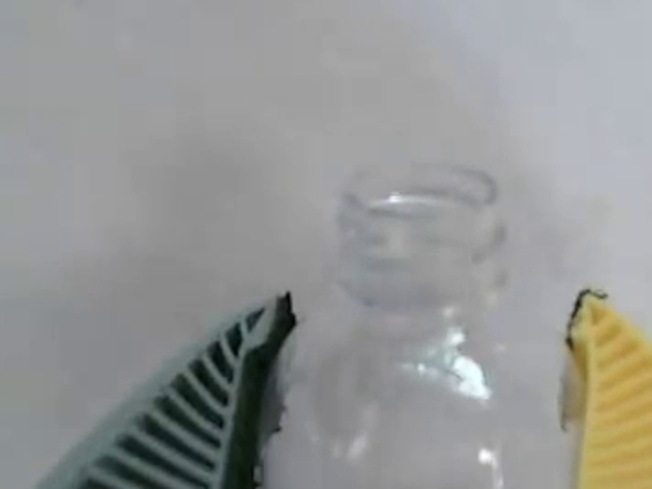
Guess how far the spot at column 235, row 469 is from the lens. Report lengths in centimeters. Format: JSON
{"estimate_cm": 9.7}
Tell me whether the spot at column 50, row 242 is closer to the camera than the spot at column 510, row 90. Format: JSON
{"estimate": false}
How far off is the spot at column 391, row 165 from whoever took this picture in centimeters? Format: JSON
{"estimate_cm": 15.0}
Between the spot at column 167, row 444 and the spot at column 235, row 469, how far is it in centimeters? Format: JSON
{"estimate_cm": 0.9}
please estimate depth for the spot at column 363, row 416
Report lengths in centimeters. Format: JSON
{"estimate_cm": 11.7}
